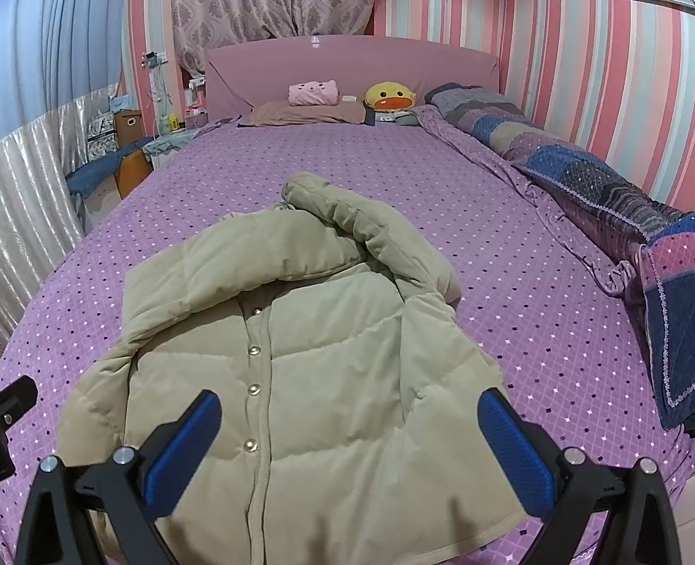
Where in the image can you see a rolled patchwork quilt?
(650, 249)

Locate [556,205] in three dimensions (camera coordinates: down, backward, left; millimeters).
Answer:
(-243, -757, -627)

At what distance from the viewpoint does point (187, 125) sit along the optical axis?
1.681m

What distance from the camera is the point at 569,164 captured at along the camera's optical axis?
70.7 cm

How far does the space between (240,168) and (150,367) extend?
2.729 ft

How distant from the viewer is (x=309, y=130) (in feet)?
4.531

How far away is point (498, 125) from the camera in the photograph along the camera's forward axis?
108.2cm

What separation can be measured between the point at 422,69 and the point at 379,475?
2.086 m

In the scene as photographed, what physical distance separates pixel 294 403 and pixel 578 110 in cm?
163.8

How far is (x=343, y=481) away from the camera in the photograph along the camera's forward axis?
0.787 ft

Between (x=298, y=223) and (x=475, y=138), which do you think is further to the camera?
(x=475, y=138)

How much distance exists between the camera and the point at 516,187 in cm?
88.0

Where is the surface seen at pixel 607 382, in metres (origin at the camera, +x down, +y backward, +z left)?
(0.152, -0.345, -0.418)

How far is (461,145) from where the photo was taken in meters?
1.176

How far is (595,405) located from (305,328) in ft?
1.439

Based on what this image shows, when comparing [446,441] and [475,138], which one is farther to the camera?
[475,138]

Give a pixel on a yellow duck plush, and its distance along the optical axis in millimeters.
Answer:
[390, 96], 1592 millimeters

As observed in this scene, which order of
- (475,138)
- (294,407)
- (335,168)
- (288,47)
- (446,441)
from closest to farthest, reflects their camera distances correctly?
(446,441)
(294,407)
(335,168)
(475,138)
(288,47)

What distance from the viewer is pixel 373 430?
27.8 centimetres

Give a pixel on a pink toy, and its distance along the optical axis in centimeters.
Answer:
[311, 92], 159.5 centimeters
